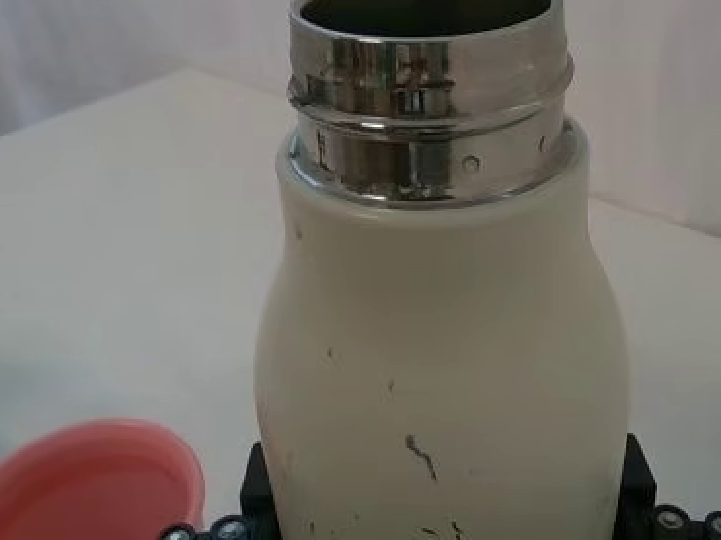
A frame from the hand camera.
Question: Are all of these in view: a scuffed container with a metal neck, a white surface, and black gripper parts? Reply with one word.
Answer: Yes

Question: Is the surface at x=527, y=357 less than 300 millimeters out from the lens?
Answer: Yes

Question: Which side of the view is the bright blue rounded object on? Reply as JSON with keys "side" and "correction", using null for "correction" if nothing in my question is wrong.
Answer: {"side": "left", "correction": "The rounded object is pinkish red, not bright blue."}

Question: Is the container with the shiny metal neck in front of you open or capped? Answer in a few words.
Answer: Open, no cap on

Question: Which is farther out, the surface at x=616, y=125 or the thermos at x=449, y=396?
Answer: The surface at x=616, y=125

